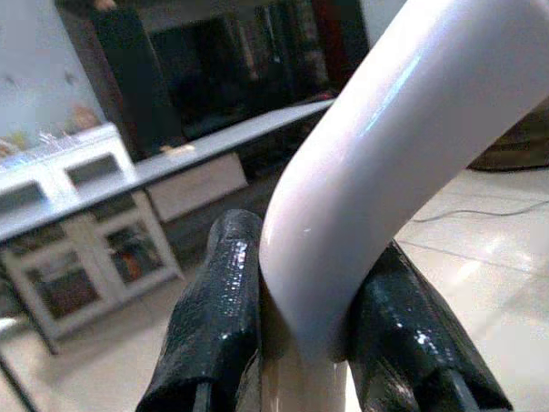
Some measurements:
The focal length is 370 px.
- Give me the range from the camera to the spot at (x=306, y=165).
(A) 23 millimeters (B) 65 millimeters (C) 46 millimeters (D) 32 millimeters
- B
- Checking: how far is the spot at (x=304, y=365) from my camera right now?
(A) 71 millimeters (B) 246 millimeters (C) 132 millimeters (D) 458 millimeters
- A
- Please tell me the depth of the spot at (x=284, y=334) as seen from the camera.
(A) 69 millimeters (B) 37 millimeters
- A
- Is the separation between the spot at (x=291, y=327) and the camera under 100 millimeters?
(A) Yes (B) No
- A
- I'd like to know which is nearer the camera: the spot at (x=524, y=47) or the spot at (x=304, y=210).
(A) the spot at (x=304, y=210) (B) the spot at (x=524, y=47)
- A
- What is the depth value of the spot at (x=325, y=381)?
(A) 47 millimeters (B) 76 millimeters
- B
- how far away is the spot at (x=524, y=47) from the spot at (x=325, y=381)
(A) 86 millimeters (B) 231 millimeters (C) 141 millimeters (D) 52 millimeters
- A
